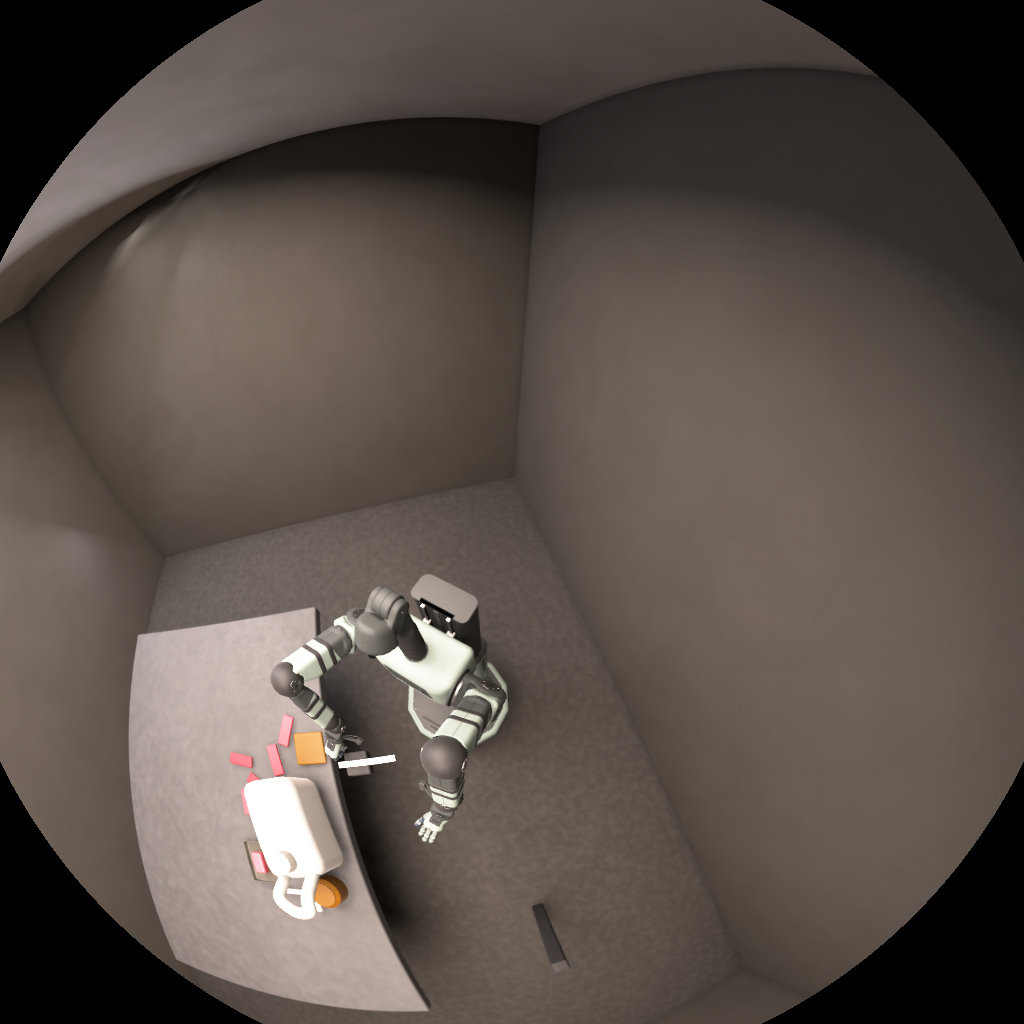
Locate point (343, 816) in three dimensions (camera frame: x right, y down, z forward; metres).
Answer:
(-0.593, 1.072, 0.764)

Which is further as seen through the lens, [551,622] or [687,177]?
[551,622]

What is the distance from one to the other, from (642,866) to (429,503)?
116.75 inches

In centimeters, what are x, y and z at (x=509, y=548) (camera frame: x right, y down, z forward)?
(-1.8, 26.6, 249.0)

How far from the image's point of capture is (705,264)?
0.68 m

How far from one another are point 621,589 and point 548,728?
0.90 meters

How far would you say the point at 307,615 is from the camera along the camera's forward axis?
1290 mm

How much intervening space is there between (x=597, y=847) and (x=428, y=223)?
344.5 centimetres

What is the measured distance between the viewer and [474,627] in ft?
3.07

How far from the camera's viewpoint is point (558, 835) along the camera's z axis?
122.2 centimetres

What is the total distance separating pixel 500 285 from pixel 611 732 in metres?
2.70

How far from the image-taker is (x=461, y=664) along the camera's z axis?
819 millimetres

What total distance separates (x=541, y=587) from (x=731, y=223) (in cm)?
218.8

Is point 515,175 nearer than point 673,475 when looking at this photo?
No

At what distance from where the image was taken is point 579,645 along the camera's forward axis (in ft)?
6.59

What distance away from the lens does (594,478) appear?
165.2cm

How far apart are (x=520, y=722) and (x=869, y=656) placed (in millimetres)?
1694

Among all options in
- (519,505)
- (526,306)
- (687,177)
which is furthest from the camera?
(519,505)

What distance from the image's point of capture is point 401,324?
174.0 centimetres

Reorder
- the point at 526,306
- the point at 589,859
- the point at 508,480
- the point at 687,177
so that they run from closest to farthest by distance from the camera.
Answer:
the point at 687,177 < the point at 589,859 < the point at 526,306 < the point at 508,480

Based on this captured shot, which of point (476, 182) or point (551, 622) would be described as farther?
point (551, 622)

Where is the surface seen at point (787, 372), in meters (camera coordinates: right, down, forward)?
(0.651, -0.330, 0.580)

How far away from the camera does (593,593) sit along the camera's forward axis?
1925 mm
